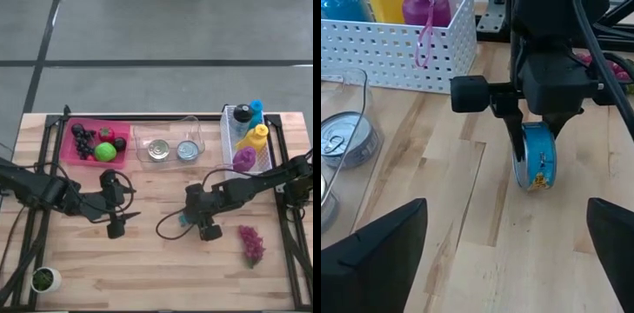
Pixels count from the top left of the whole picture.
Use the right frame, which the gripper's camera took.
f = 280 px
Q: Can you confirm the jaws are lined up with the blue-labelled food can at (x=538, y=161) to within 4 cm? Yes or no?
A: No.
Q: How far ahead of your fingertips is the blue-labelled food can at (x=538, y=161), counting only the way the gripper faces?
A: 0.19 m.
